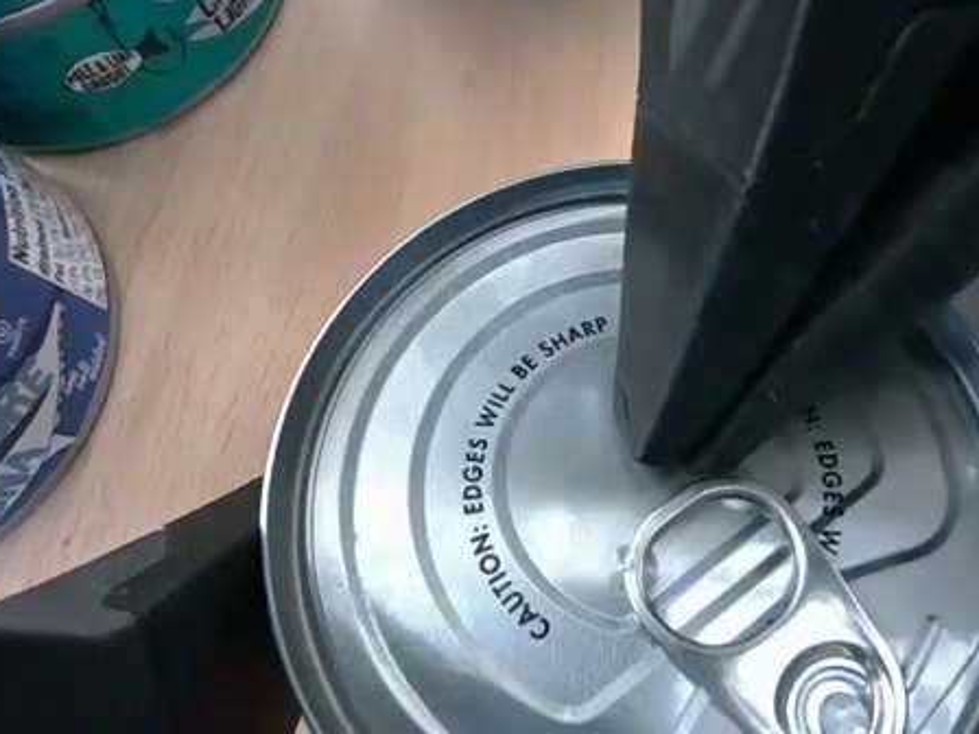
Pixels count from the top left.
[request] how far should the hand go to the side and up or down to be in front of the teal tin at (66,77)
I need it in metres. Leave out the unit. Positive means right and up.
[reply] -0.10, 0.06
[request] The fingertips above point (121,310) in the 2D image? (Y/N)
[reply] N
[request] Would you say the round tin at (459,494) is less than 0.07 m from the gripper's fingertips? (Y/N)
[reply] Y
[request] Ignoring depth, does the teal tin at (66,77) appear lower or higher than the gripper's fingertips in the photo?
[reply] higher
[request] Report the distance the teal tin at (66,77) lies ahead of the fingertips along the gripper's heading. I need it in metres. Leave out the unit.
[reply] 0.04
